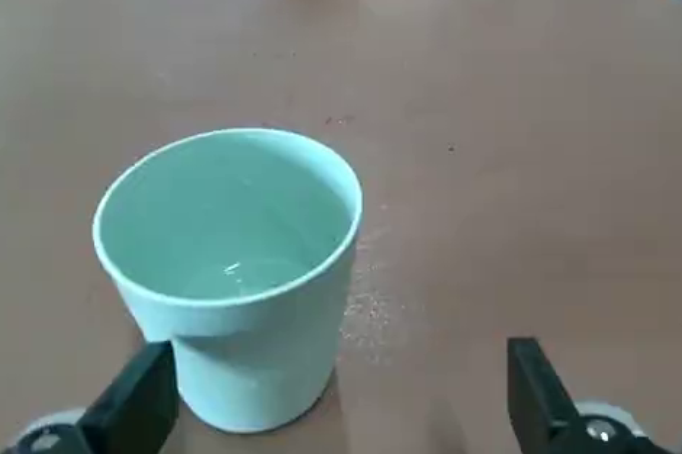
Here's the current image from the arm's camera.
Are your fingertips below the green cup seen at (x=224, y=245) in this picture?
Yes.
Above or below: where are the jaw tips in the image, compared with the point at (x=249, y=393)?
Above.
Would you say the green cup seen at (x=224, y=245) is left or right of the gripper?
left
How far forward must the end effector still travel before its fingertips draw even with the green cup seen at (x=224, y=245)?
About 6.4 centimetres.
